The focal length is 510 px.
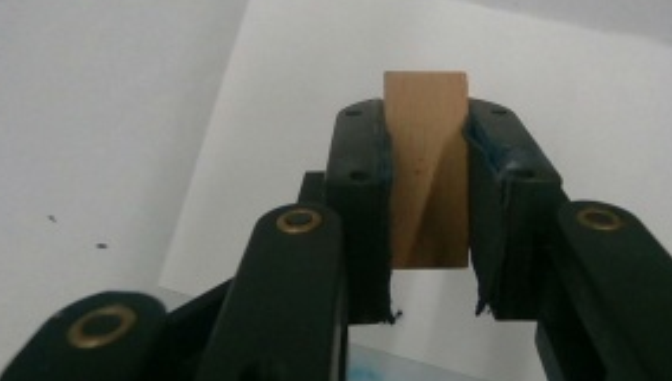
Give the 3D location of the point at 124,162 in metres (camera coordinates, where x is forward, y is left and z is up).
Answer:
(0.163, 0.064, 0.009)

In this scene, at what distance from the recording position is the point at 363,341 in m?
0.144

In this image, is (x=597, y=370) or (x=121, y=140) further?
(x=121, y=140)

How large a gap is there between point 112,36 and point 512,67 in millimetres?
125

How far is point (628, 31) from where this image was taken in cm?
14.0

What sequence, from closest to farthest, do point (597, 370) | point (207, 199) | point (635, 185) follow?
point (597, 370)
point (635, 185)
point (207, 199)

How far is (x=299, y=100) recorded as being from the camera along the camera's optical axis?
6.12 inches

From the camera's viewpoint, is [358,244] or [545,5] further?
[545,5]

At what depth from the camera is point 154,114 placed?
0.536ft

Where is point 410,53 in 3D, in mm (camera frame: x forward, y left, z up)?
(151, -23, 41)

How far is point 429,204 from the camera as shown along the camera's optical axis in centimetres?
10.3

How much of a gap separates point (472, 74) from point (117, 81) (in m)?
0.110

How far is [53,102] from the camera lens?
0.170 m

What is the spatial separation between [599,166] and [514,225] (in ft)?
0.242

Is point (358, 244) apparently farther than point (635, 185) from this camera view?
No

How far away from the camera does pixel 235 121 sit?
0.519ft

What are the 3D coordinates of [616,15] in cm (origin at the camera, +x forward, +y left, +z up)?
(14.1, -8.3, 5.2)

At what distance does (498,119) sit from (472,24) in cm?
6.2

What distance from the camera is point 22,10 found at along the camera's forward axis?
0.578 feet

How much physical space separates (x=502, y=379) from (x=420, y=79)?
0.283 feet

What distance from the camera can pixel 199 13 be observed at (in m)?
0.165

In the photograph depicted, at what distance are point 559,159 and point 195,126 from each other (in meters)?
0.108

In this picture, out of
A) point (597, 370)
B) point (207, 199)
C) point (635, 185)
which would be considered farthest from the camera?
point (207, 199)
